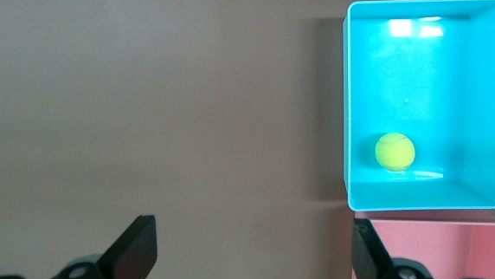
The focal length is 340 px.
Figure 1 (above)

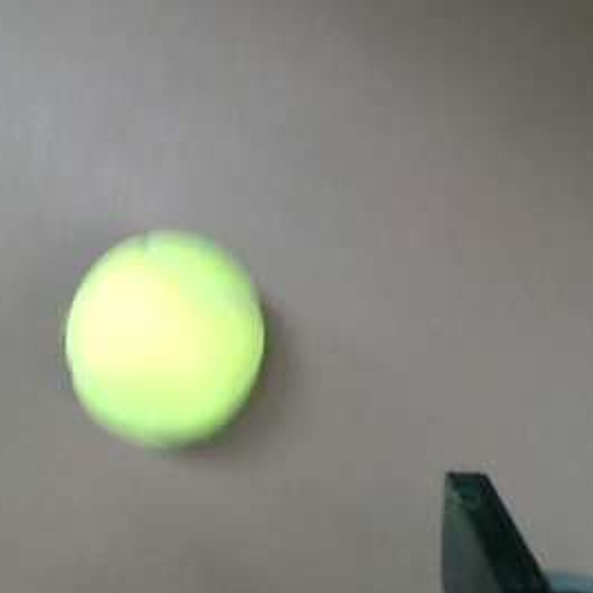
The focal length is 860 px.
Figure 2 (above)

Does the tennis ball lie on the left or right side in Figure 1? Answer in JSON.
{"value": "right"}
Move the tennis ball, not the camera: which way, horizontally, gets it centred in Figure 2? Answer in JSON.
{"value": "right"}
